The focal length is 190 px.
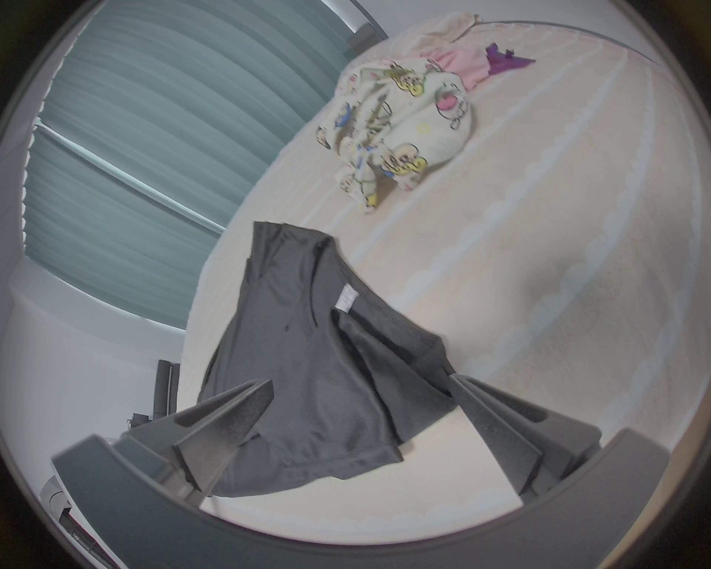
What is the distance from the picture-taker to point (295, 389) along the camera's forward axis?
182 mm

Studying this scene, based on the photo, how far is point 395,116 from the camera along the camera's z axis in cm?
17.4

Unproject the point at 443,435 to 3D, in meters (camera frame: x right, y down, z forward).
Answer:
(0.055, 0.094, 0.095)

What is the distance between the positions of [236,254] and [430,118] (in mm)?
648

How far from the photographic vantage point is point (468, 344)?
4.29 inches

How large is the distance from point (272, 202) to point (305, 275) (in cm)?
41.4

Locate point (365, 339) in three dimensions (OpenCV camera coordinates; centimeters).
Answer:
(0.9, 4.4, 15.2)

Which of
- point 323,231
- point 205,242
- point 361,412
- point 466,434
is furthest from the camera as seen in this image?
point 205,242

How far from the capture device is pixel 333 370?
0.163 m

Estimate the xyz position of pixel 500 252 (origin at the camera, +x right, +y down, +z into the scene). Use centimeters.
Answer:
(10.2, -2.3, 11.4)

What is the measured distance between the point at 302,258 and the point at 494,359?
239 mm

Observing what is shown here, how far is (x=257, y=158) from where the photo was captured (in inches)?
44.81

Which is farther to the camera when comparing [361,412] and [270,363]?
[270,363]

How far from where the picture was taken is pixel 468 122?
14.5cm

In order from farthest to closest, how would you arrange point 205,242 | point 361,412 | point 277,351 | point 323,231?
point 205,242 → point 323,231 → point 277,351 → point 361,412

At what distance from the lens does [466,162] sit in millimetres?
155

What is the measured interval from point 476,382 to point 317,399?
14.0 cm

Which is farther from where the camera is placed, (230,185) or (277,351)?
(230,185)

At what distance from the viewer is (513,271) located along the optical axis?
0.346ft

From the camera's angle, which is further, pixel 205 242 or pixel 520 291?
pixel 205 242

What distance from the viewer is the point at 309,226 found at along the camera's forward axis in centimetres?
29.5

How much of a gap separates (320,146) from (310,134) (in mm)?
298

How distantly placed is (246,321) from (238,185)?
1.395 meters
